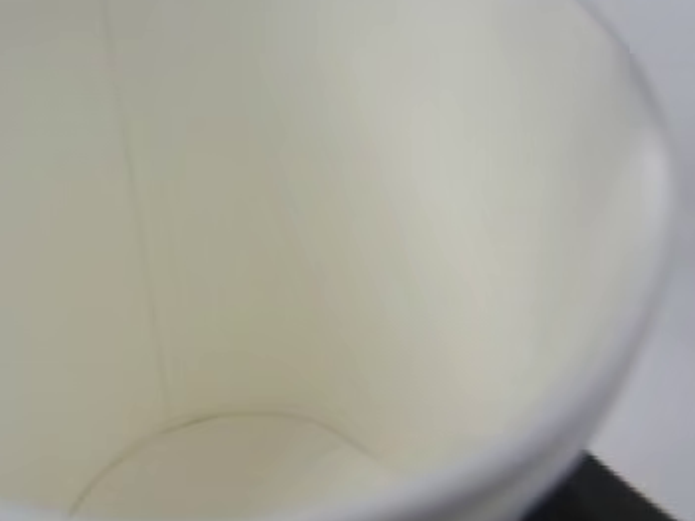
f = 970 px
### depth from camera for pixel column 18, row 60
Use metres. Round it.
0.10

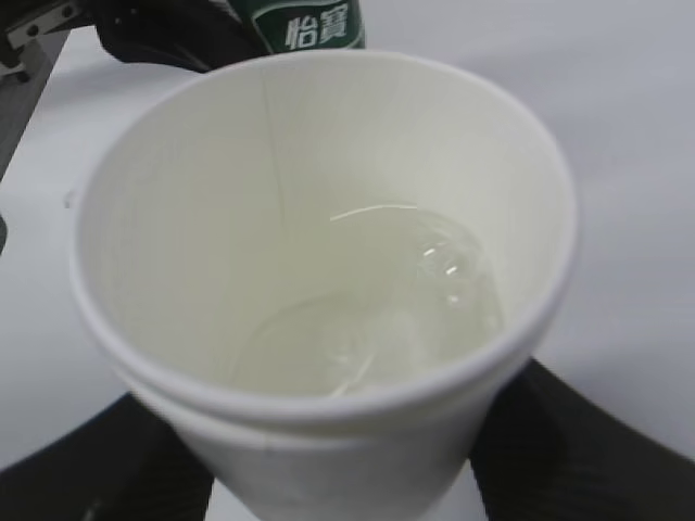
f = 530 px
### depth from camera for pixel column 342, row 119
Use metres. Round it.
0.11

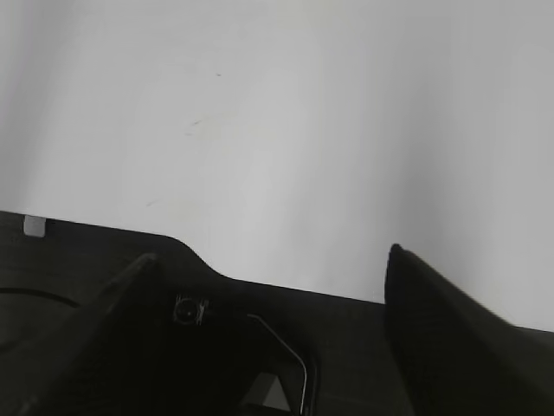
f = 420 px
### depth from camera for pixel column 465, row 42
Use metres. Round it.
0.35

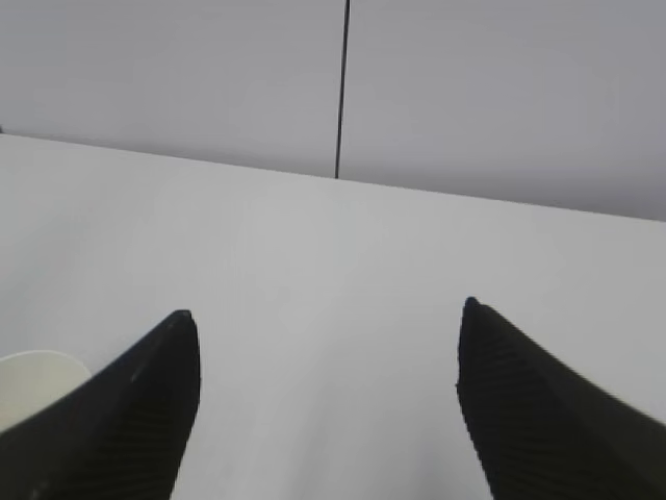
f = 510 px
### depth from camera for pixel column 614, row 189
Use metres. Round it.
0.57

